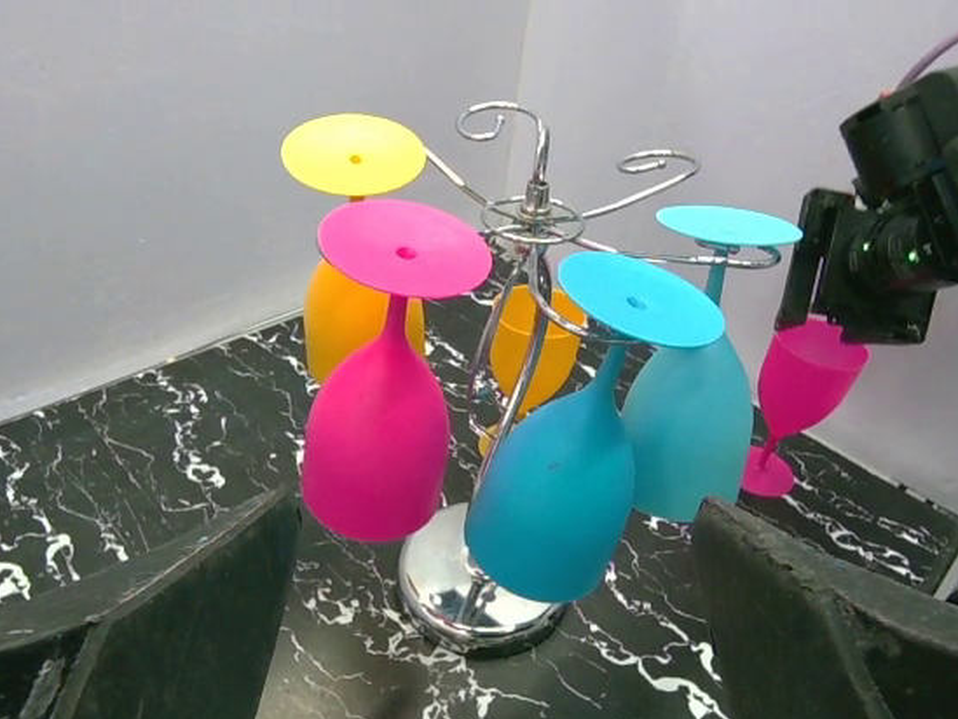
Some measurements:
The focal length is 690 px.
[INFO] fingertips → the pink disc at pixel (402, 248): 7 in
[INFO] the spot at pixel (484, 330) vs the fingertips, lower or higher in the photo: higher
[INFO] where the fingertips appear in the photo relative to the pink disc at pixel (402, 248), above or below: below
